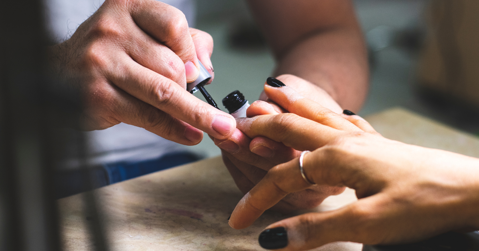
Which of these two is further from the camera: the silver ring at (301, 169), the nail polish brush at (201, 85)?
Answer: the nail polish brush
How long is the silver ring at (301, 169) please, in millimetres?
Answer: 18 mm
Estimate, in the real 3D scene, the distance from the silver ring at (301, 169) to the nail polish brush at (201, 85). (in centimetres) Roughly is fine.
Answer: 10 cm
